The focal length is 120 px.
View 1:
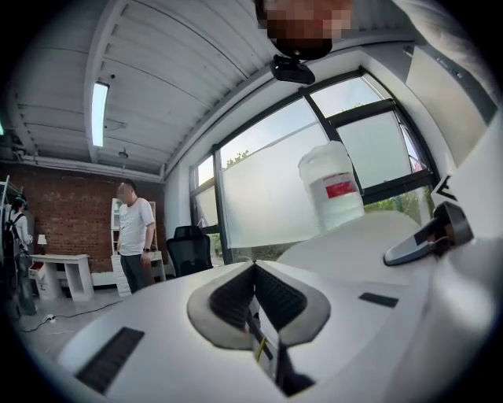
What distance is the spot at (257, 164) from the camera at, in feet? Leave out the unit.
5

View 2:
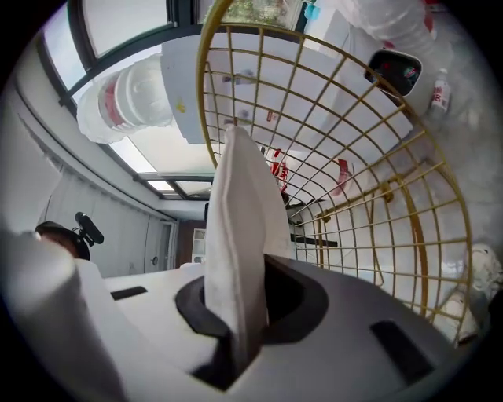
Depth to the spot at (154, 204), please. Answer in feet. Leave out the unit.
7

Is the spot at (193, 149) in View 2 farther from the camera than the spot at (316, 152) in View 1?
Yes.

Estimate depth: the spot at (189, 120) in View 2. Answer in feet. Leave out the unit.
1

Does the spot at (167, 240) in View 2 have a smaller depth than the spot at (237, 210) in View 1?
No.

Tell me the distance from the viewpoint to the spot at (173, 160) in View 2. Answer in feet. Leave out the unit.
5

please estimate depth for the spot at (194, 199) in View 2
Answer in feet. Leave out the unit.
9

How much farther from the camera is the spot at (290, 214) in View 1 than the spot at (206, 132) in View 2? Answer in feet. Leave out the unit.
3

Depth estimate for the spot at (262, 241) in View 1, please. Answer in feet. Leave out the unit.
5

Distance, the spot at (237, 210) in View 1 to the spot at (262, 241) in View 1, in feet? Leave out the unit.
2

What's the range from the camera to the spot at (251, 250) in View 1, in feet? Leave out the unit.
5

